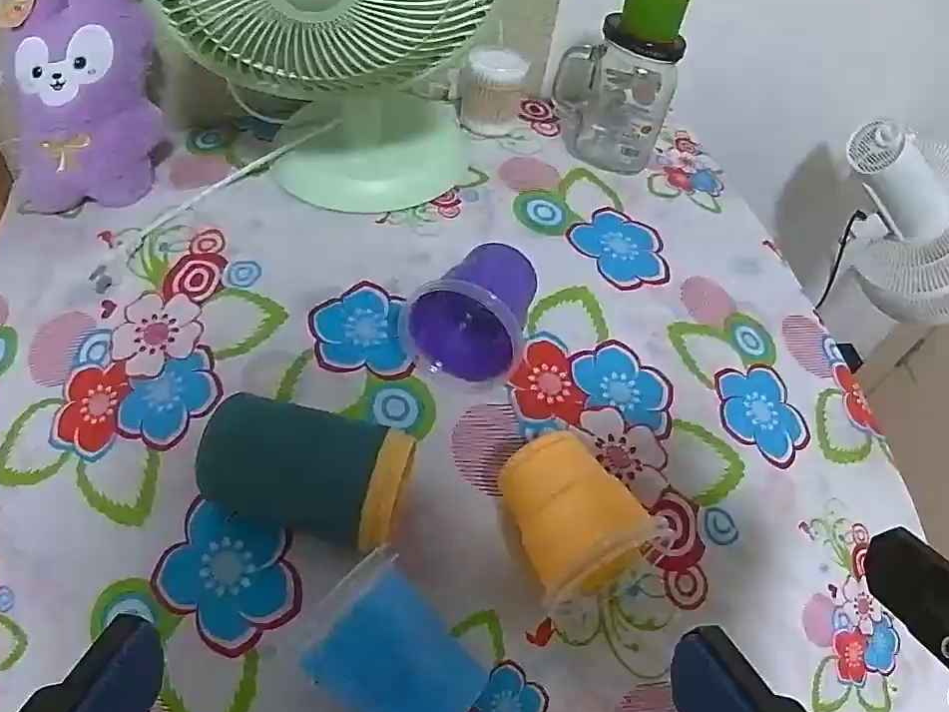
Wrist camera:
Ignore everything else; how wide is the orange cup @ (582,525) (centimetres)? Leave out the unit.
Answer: 6.1
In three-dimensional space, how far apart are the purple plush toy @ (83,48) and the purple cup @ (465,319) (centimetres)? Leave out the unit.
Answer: 36.5
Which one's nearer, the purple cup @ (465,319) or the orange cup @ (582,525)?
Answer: orange cup
